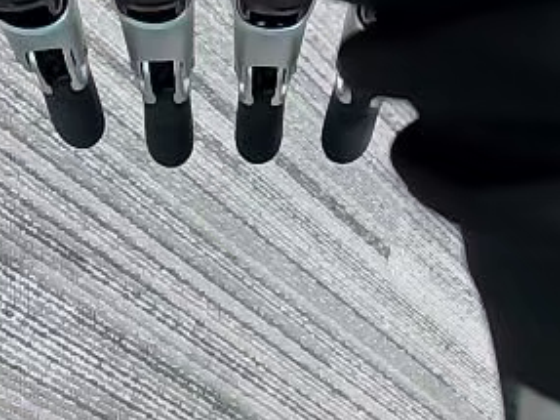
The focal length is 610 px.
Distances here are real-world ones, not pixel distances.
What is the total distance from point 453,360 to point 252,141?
400 mm

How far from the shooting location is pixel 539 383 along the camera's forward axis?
6.6cm

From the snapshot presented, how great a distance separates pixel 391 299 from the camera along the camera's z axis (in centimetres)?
50.3

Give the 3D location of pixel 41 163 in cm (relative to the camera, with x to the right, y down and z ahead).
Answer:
(-13.5, -2.7, 33.8)

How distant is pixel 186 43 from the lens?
0.511 feet

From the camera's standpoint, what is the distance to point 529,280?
6.1 cm

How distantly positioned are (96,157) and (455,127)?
1.076 feet

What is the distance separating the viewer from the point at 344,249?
0.48 metres

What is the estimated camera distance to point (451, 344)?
53.7cm

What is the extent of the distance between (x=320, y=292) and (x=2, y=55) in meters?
0.26

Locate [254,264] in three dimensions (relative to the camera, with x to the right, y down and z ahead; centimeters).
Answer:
(-1.8, 3.8, 41.9)

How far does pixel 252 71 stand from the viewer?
0.553ft

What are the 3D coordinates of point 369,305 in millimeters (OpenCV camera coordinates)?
(69, 76, 483)

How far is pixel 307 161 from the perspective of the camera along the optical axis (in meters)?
0.48

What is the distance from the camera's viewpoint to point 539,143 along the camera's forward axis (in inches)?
2.19

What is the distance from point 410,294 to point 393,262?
0.099 feet
